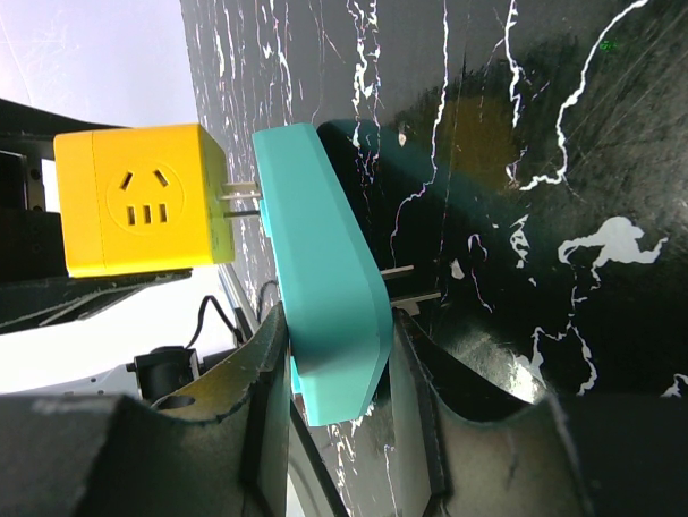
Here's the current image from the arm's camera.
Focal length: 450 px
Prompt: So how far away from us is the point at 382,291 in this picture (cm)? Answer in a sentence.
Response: The depth of the point at 382,291 is 12.8 centimeters.

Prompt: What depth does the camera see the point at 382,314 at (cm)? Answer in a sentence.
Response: From the viewpoint of this photo, the point at 382,314 is 12.7 centimeters away.

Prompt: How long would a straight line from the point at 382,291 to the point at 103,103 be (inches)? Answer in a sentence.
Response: The Euclidean distance from the point at 382,291 to the point at 103,103 measures 26.5 inches.

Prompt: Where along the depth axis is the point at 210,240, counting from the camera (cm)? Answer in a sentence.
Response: From the viewpoint of this photo, the point at 210,240 is 18.3 centimeters away.

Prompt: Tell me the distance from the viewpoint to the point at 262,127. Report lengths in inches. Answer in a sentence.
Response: The point at 262,127 appears at a camera distance of 12.7 inches.

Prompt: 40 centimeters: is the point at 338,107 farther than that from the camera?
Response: no

